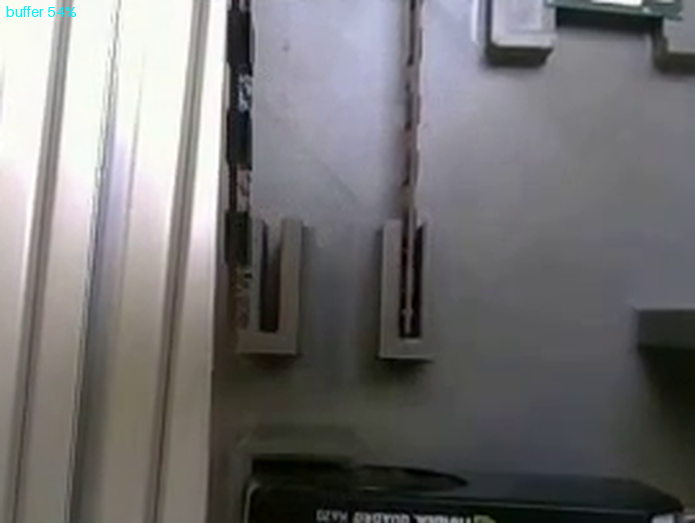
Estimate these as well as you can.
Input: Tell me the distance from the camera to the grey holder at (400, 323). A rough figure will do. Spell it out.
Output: Two hundred sixty-one millimetres
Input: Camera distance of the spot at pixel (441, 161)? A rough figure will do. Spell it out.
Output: Two hundred eighty-three millimetres
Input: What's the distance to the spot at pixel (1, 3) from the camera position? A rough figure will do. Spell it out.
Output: Two hundred ninety millimetres
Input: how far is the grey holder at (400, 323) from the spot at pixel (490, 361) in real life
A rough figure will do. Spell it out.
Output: Thirty-three millimetres
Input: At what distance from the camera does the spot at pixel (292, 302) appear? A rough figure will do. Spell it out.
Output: Two hundred seventy-one millimetres
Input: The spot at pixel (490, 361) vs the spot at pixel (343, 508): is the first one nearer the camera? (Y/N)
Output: N
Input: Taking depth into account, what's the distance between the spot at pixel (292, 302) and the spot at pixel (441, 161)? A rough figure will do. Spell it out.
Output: Fifty-seven millimetres
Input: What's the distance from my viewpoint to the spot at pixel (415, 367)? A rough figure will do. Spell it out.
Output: Two hundred seventy-eight millimetres
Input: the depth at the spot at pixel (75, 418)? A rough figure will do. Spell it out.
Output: Two hundred eighty-one millimetres
